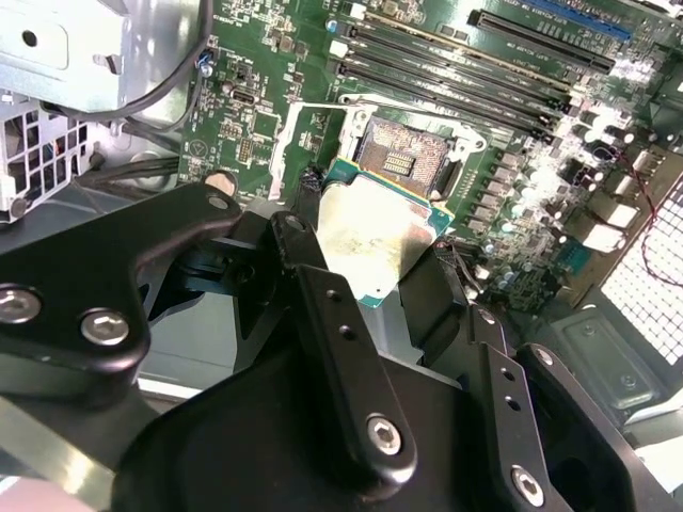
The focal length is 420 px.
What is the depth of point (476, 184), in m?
0.297
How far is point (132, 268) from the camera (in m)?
0.076
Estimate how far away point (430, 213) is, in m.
0.148
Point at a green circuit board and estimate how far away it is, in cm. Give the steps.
Pixel: (520, 72)
Opposite edges: (215, 16), (612, 168)
Span in the image = √((612 − 215)² + (168 − 16)²) = 425 px
Real span ≈ 27.7 cm
Distance from the camera = focal length × real span ÷ span in the image = 420 × 27.7 ÷ 425 = 27.4 cm
